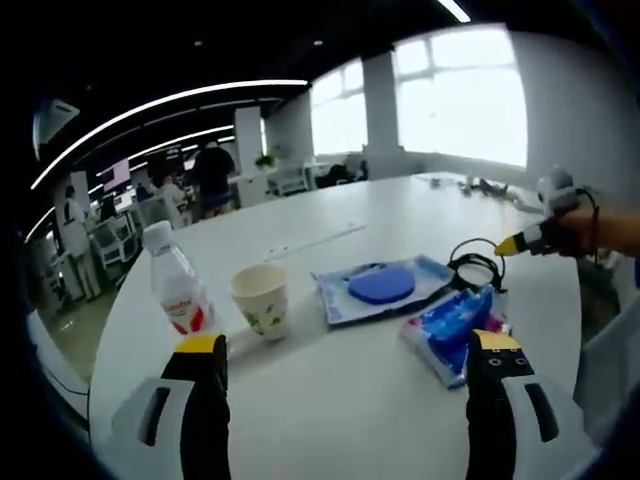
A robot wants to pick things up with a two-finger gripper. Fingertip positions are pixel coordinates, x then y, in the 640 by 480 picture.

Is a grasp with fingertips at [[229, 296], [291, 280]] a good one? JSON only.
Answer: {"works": true}

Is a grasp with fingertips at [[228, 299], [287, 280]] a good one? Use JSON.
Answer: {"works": true}

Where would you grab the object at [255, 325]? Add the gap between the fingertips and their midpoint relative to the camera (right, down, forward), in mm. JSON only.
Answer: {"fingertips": [[229, 309], [295, 287]], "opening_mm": 90, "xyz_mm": [-96, 64, 242]}

